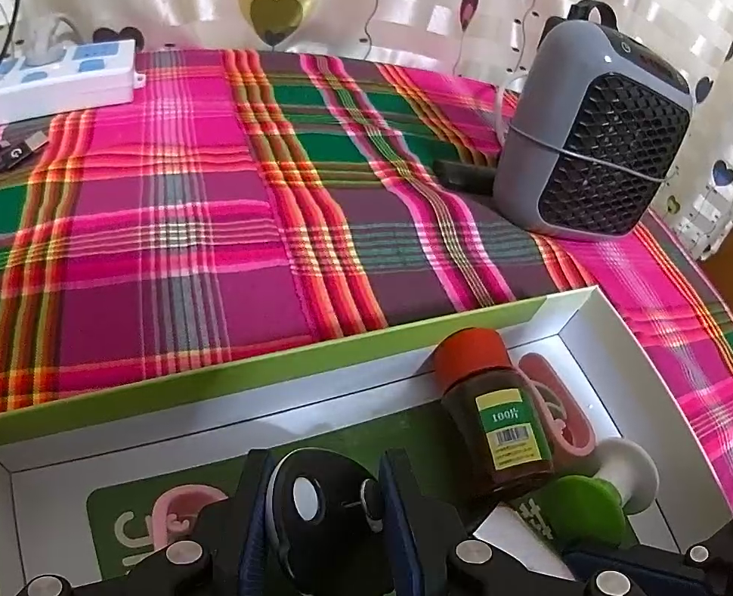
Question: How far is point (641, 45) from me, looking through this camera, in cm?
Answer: 19.8

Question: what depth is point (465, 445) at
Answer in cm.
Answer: 14.1

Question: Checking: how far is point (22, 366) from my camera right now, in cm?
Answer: 13.0

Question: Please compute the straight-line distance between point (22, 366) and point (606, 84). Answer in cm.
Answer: 28.0

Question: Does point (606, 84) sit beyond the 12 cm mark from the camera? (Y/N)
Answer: Y

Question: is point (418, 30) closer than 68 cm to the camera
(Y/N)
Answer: Y

